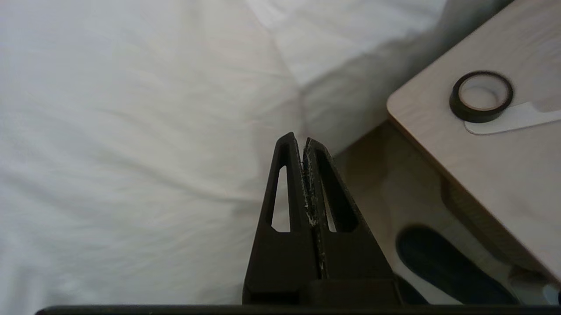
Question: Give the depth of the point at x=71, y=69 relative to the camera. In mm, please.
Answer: approx. 285 mm

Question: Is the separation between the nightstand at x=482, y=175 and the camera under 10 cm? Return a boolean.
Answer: false

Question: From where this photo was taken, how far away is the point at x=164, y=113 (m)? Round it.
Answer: approx. 0.28 m

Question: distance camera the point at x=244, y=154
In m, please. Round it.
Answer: approx. 0.30 m

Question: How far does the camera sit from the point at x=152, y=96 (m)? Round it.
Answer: approx. 0.28 m

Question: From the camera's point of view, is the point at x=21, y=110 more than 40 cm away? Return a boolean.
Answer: false

